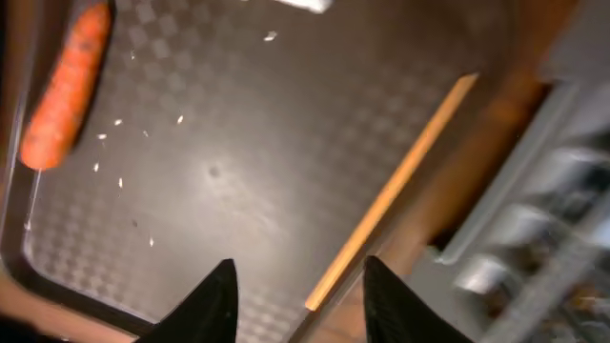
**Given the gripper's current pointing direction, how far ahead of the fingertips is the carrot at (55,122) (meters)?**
I'd say 0.143 m.

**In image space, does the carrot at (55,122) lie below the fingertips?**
No.

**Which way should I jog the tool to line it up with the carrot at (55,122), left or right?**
Hmm, left.

